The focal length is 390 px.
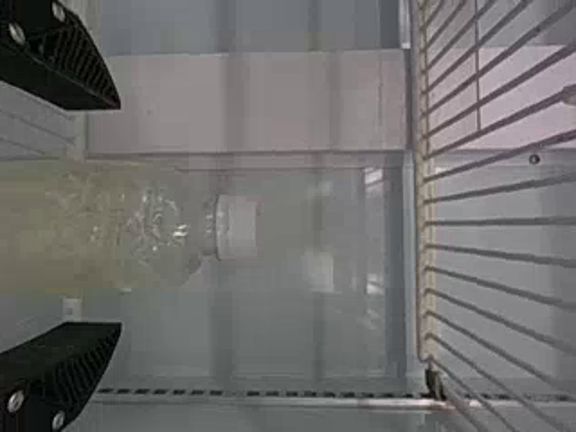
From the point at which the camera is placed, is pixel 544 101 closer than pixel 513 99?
Yes

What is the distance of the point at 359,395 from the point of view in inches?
11.52

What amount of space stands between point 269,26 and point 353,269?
0.222m

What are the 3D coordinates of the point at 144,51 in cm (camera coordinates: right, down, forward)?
(-12.5, -14.3, 33.0)

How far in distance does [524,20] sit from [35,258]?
0.394 meters

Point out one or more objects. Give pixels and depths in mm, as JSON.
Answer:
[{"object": "bottle", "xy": [53, 224], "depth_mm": 150}]

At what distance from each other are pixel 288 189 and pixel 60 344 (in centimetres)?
22.4

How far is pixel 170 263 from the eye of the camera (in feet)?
0.529

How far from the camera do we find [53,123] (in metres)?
0.305

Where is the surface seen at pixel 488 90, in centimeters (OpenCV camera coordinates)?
(15.4, -9.7, 31.1)

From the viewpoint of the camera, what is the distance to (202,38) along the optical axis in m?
0.333

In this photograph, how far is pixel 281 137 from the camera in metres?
0.319

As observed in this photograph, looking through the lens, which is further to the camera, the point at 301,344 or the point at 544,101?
the point at 301,344

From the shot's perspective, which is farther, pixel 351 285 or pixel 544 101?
pixel 351 285

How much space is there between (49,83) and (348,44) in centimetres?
26.5

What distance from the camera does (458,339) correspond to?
1.084 ft

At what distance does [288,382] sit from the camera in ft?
1.043

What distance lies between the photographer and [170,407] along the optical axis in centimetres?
27.2
